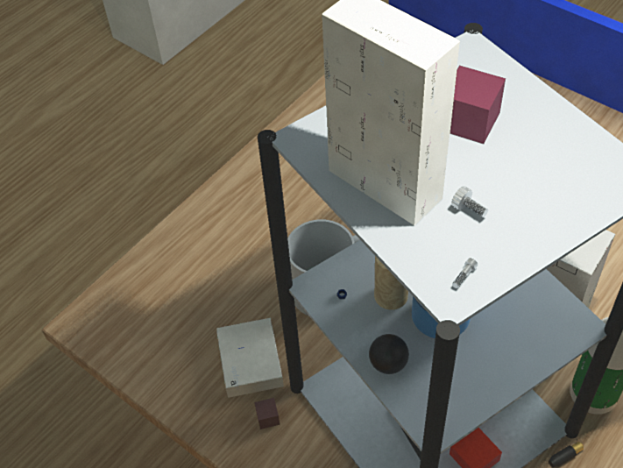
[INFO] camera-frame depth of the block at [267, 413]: 111.4 centimeters.
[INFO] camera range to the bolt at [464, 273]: 68.6 centimeters.
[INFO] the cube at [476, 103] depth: 74.8 centimeters.
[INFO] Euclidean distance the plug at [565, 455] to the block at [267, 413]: 36.1 centimeters.
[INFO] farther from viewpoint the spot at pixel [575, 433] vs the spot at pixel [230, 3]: The spot at pixel [230, 3].
